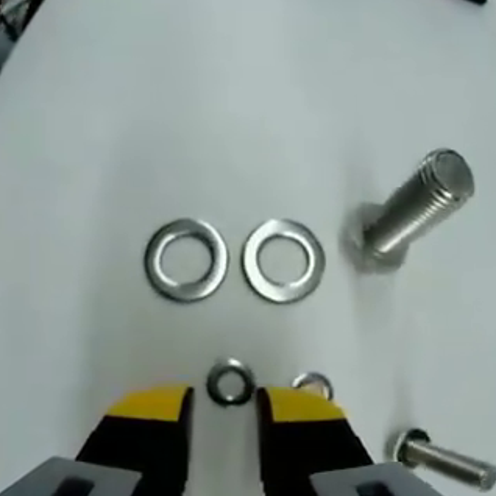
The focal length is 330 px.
How far away does the small washer at x=231, y=382 sit from the point where this was shot? [cm] Return JSON.
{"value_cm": 12.3}
Can you estimate how wide the small washer at x=231, y=382 actually is? [cm] Return JSON.
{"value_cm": 1.9}
